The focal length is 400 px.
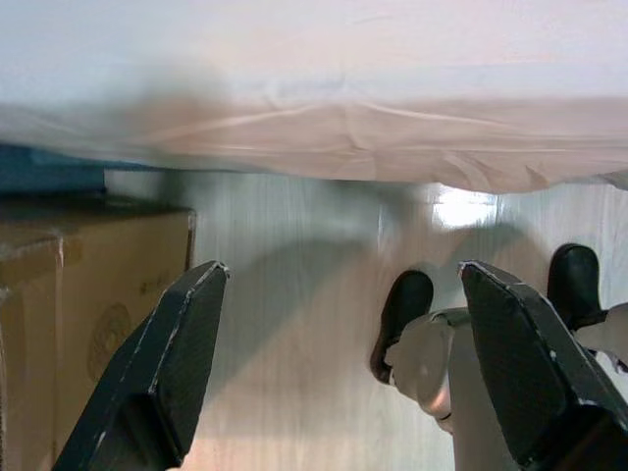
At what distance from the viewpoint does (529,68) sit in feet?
0.657

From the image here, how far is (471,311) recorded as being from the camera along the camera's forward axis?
0.355ft

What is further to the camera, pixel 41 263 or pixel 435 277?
pixel 435 277

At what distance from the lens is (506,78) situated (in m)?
0.204

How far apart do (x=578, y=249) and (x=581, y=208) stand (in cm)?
6.6

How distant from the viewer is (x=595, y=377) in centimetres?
6.9

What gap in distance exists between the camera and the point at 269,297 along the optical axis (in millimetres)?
674

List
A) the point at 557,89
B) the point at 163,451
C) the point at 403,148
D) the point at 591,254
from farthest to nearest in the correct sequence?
the point at 591,254 → the point at 403,148 → the point at 557,89 → the point at 163,451

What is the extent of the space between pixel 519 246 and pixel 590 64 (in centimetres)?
49.1

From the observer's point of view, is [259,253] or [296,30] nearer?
[296,30]

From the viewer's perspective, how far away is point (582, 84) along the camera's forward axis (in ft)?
0.653

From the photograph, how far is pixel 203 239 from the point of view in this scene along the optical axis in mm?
671

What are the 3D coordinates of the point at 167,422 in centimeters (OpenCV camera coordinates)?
(-2.7, 3.4, 7.2)

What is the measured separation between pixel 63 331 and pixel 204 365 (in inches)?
12.61

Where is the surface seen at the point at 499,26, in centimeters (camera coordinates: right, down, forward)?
(9.2, -10.5, 19.9)

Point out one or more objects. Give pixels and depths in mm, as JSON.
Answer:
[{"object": "cardboard box", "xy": [68, 295], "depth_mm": 339}]

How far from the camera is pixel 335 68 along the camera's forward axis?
0.728 feet

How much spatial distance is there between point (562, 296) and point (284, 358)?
0.461m
